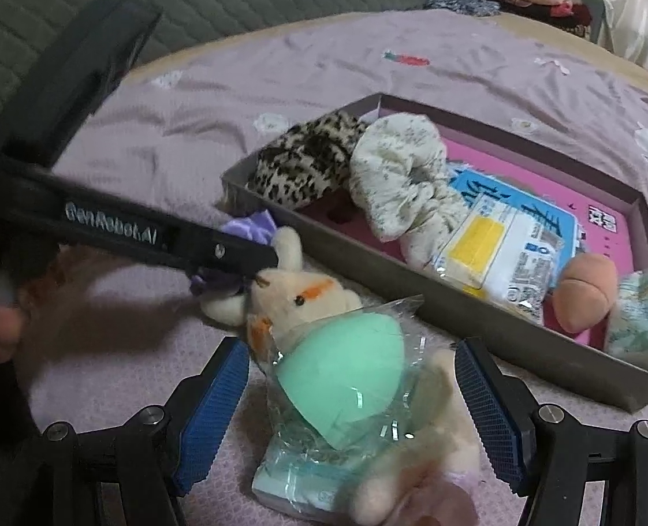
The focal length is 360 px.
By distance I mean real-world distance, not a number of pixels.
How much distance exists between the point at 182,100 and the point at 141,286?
27.0 cm

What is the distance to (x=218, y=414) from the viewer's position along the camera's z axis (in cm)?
8.9

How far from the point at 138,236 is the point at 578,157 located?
1.356ft

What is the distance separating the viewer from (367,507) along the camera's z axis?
0.09 meters

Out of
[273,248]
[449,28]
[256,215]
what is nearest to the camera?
[273,248]

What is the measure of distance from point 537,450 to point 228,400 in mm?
84

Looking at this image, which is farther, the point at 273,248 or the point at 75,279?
the point at 75,279

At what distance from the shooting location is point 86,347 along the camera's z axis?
17.5 centimetres

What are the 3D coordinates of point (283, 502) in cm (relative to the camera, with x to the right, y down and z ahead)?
(-1.6, 8.6, 10.7)

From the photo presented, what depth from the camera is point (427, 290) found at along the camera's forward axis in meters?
0.17

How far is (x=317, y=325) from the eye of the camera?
5.29 inches

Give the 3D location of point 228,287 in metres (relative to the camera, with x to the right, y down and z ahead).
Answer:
(-0.050, 0.013, 0.183)

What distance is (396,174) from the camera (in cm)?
19.0

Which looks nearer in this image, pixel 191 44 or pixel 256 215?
pixel 256 215

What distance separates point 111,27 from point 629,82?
40.25 inches

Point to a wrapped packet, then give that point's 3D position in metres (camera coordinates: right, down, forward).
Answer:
(298, 482), at (-0.011, 0.078, 0.110)

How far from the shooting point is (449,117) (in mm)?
323

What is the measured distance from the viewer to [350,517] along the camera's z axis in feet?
0.32
